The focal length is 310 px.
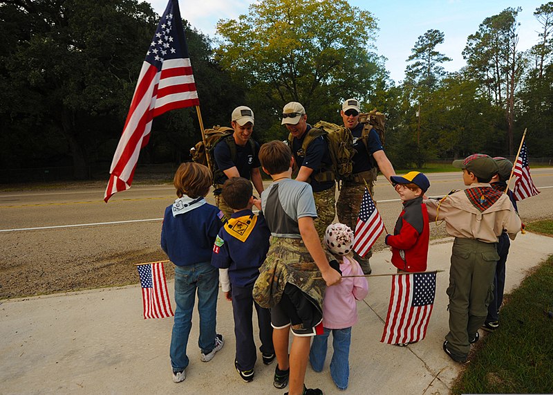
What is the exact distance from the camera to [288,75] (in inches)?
902

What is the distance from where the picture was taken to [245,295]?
2.33 meters

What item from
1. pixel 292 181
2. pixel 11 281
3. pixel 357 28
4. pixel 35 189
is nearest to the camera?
pixel 292 181

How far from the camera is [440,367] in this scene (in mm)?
2477

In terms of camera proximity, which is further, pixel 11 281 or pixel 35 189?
pixel 35 189

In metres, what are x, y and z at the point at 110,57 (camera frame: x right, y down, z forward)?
(-9.10, -7.71, 16.94)

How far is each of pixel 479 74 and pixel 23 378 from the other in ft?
192

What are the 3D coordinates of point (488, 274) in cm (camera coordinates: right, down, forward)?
(167, 61, 243)

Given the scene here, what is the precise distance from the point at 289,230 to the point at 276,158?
0.50m

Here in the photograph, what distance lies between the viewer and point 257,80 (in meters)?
23.0

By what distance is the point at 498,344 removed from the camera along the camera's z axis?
264cm

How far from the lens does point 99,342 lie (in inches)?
113

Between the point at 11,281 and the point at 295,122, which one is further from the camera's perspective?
the point at 11,281

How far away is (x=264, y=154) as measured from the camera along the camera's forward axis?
2131 millimetres

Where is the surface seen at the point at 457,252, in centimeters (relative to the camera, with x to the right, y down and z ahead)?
(148, 44, 251)

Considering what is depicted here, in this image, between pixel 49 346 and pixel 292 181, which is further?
pixel 49 346

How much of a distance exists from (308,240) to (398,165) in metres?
30.7

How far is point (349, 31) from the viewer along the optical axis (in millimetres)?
22000

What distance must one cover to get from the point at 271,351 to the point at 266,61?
2207cm

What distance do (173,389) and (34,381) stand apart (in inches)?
43.8

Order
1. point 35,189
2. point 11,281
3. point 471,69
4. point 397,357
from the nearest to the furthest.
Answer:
point 397,357, point 11,281, point 35,189, point 471,69

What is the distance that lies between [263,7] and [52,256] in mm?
22028

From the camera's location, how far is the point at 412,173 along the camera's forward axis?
2727 mm
